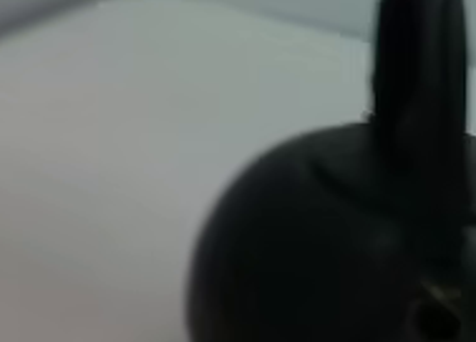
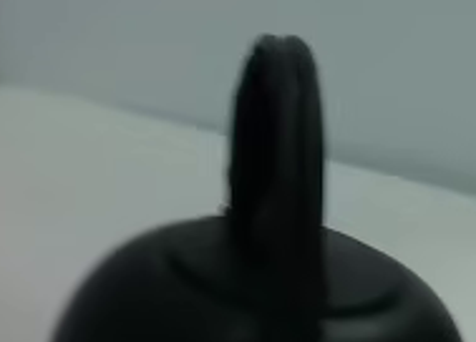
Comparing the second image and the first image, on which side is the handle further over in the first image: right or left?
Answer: Right
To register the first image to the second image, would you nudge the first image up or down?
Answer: Down
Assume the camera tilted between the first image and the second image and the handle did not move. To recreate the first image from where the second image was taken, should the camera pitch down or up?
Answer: Down
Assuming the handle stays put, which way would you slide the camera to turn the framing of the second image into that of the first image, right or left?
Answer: Left
